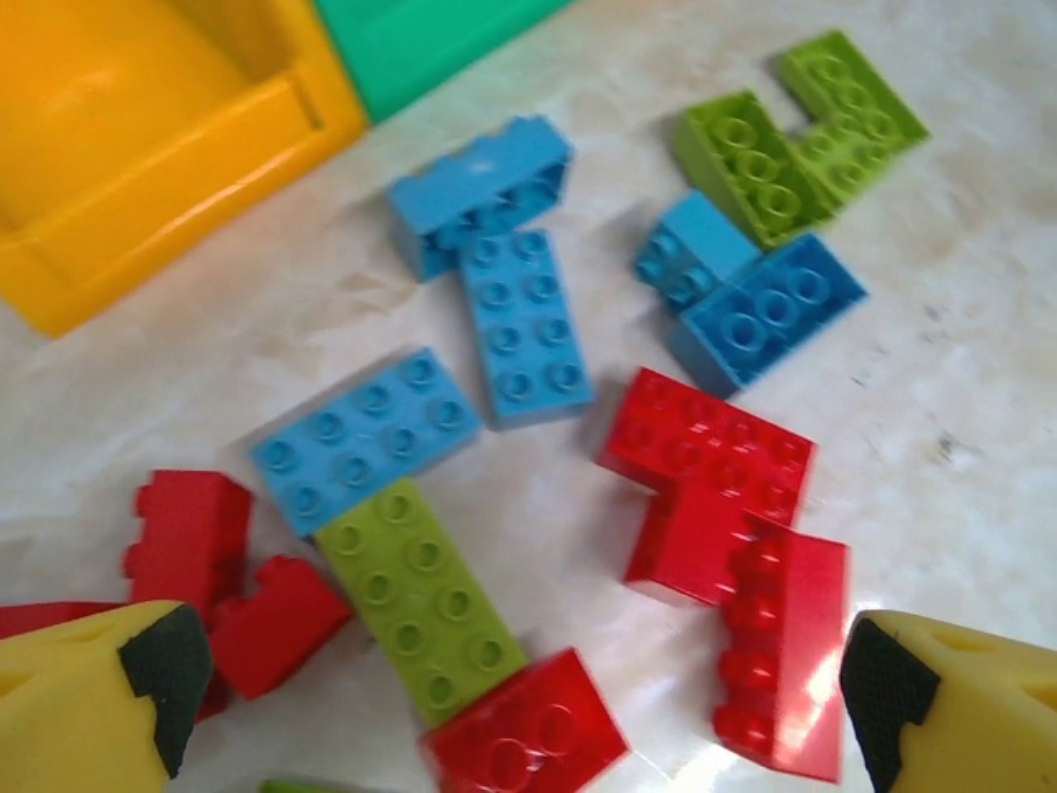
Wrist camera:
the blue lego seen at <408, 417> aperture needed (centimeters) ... 3
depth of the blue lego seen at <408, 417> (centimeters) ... 20
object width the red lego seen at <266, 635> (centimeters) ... 2
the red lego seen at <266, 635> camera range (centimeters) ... 16
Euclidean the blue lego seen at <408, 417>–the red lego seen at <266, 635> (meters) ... 0.07
